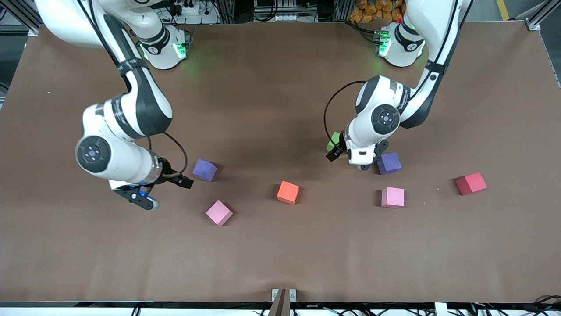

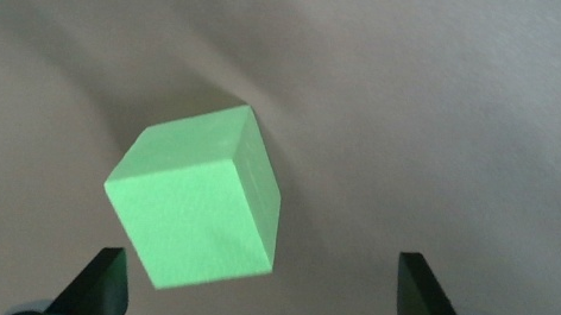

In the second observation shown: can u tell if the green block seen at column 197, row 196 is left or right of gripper left
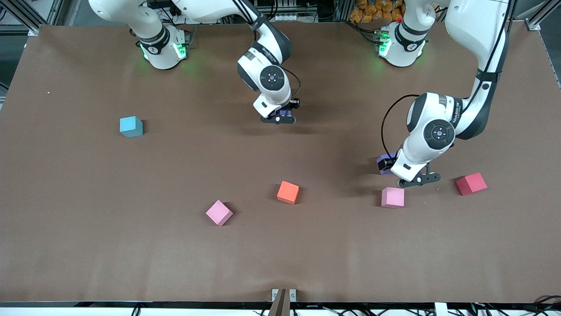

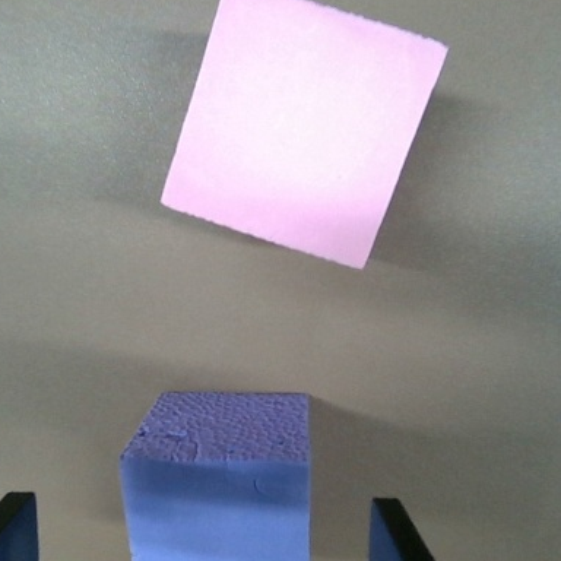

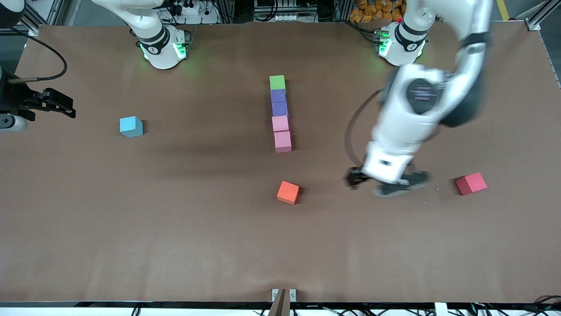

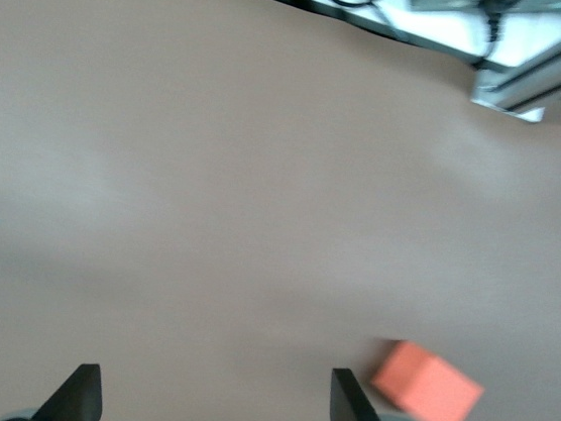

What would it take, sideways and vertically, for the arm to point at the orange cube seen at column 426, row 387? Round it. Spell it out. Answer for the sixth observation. right: twenty centimetres, then down: eleven centimetres
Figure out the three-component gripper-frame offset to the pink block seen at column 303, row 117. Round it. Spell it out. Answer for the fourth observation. right: three centimetres, then up: eleven centimetres, then back: zero centimetres
